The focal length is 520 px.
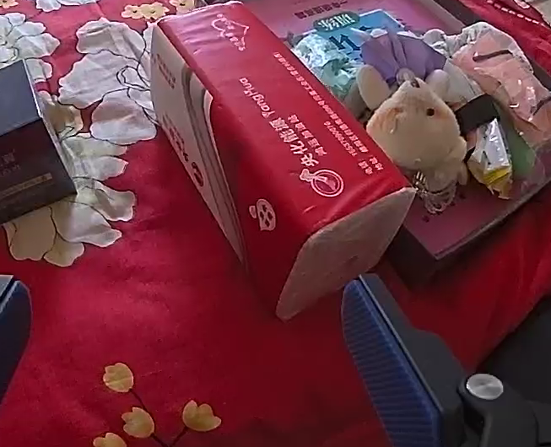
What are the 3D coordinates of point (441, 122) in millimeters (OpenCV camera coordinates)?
(98, -55, 286)

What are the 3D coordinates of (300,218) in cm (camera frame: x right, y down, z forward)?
(1.1, -0.2, 23.3)

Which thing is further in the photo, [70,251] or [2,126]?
[70,251]

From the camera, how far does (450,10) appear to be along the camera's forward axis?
0.45m

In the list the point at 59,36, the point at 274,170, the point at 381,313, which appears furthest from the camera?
the point at 59,36

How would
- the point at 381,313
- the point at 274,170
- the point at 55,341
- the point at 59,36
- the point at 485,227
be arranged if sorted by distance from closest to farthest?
the point at 381,313, the point at 274,170, the point at 55,341, the point at 485,227, the point at 59,36

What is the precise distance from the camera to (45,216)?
318 mm

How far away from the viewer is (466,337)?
11.78 inches

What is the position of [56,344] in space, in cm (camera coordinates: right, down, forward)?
(-12.0, 7.2, 26.8)

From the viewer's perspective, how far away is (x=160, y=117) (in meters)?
0.34

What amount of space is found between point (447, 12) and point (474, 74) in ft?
0.48

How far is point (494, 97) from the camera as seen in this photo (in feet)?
1.10

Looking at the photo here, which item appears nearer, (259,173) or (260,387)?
(259,173)

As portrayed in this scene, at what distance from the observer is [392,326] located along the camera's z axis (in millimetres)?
101

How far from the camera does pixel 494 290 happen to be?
0.31 metres

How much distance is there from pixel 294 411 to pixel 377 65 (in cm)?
20.9

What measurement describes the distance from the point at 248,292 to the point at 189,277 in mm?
36

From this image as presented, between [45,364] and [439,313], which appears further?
[439,313]

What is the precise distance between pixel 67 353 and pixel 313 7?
14.32 inches

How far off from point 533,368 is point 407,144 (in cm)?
16.2

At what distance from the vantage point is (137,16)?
0.42m

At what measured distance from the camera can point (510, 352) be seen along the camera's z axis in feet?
0.98

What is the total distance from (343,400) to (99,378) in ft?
0.44
